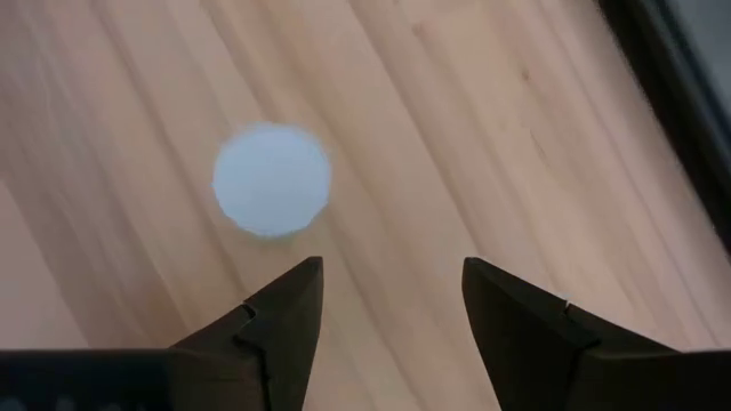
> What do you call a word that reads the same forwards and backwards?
A palindrome
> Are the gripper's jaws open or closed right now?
The jaws are open, with a clear gap between them.
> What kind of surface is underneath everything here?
It is a light brown wooden surface with visible grain running diagonally.
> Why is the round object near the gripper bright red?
It isn't red; the round object is a pale white or light bluish colour.
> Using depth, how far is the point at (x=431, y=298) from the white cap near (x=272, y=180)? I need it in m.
0.098 m.
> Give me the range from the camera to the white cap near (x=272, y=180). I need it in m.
0.087 m.
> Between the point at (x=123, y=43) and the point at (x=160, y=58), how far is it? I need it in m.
0.014 m.
